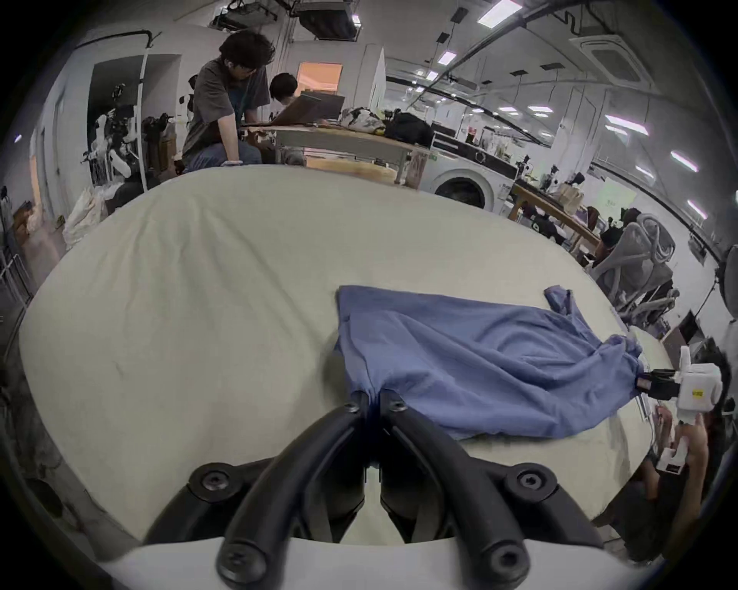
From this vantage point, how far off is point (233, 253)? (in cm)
30.2

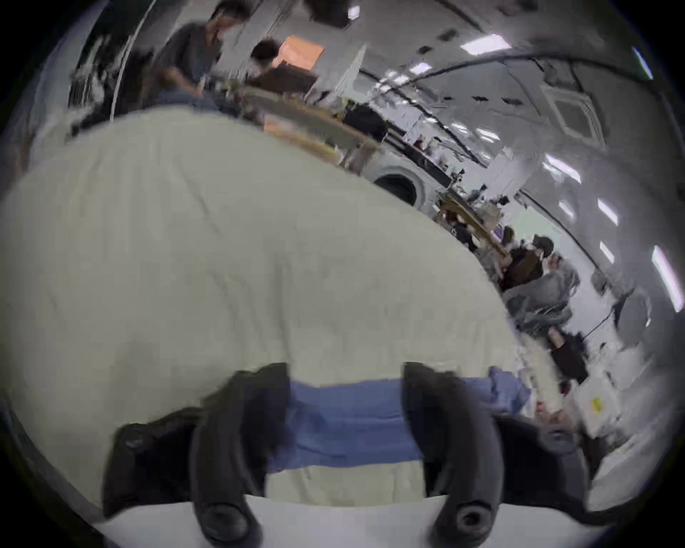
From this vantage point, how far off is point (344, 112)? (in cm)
94.3

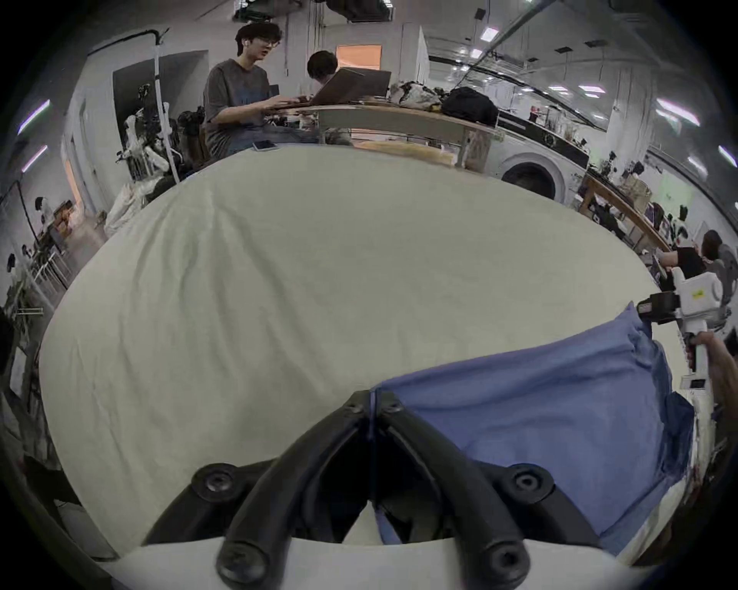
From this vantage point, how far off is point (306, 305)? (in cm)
20.7

